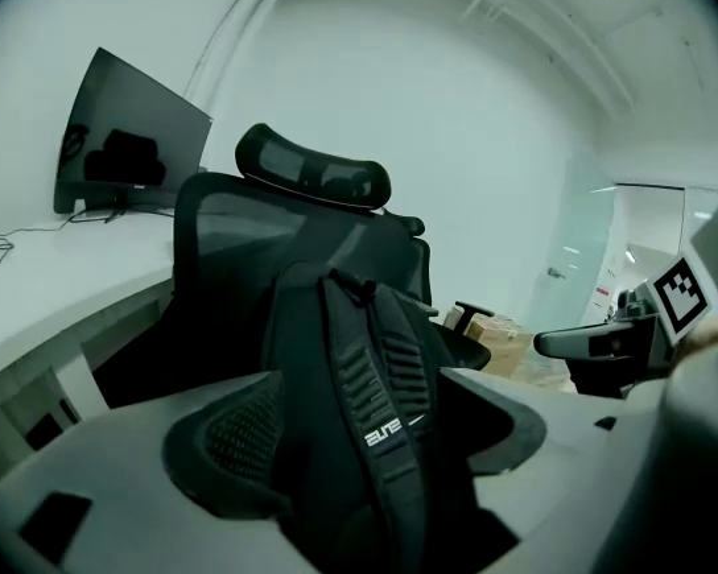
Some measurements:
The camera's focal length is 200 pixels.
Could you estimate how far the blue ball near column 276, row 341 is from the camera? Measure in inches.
not in the image
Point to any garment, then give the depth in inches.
can't see any garment
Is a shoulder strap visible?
yes
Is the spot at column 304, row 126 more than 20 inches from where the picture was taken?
yes
